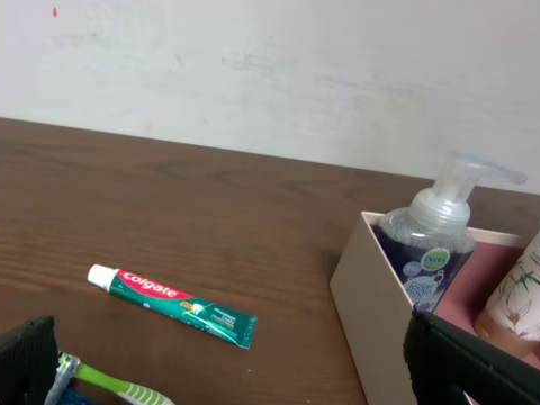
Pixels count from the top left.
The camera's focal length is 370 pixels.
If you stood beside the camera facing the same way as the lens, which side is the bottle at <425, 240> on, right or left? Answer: right
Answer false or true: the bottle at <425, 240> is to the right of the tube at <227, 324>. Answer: true
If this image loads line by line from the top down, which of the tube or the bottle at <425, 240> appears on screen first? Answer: the bottle
